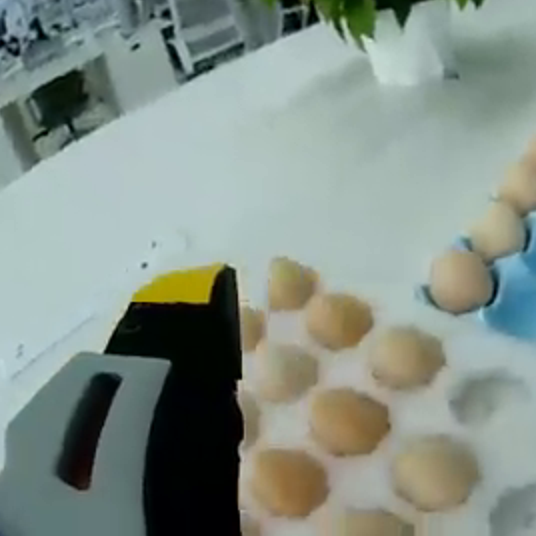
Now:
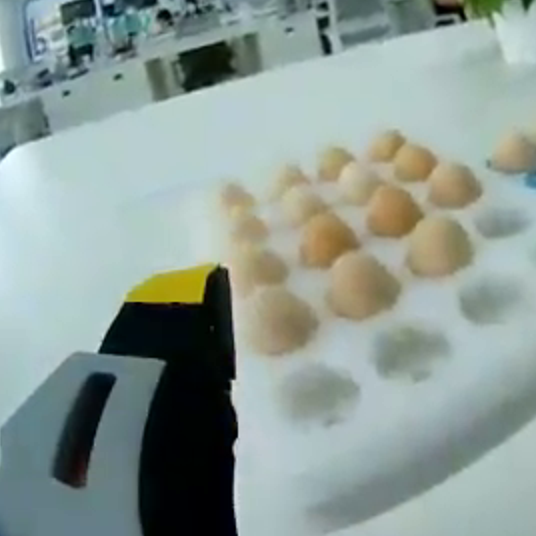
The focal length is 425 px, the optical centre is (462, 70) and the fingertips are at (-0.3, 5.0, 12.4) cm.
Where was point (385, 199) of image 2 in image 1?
[322, 403]
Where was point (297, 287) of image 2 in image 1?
out of view
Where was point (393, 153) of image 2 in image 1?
[299, 302]
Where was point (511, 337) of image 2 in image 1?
out of view
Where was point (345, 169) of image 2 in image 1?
[258, 340]
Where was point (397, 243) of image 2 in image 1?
[369, 462]
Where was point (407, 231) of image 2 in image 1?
[374, 446]
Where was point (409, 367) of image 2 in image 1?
out of view
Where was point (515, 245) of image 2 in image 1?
[520, 432]
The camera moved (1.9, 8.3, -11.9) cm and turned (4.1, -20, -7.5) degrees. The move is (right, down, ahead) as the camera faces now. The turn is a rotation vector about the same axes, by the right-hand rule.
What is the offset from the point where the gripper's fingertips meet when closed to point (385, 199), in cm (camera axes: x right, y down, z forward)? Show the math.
In image 1: (322, 403)
Lens distortion: too large to triangulate
Estimated depth ~ 27.2 cm
Right of the camera ~ -5.2 cm
Down from the camera ~ 8.6 cm
Offset = (right, down, depth) - fingertips = (-5.2, 8.6, 27.2) - (-0.3, 5.0, 12.4) = (-4.9, 3.6, 14.8) cm
Would the fingertips close on that exact spot? no
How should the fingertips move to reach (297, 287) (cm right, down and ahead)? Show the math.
In image 1: out of view, so can't triangulate
Estimated depth ~ 21.0 cm
Right of the camera ~ -9.6 cm
Down from the camera ~ 12.6 cm
Offset = (right, down, depth) - fingertips = (-9.6, 12.6, 21.0) - (-0.3, 5.0, 12.4) = (-9.3, 7.6, 8.6) cm
Would the fingertips close on that exact spot? no
